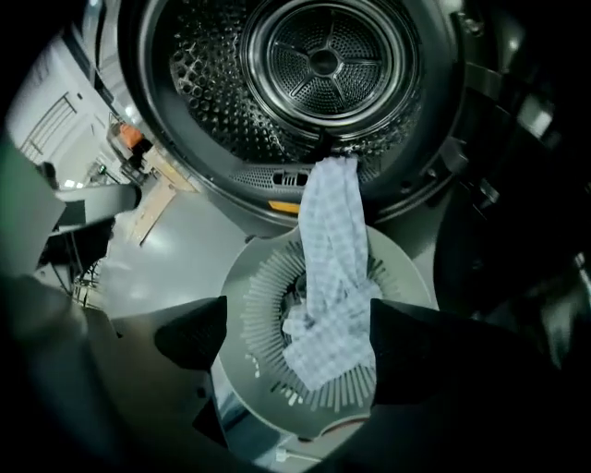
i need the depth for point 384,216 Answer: ~190 mm
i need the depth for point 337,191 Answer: ~203 mm
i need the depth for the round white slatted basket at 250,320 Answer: ~276 mm
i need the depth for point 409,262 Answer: ~158 mm
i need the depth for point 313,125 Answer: ~486 mm
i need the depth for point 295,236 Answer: ~292 mm
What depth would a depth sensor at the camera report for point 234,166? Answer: ~297 mm
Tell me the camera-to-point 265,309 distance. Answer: ~338 mm
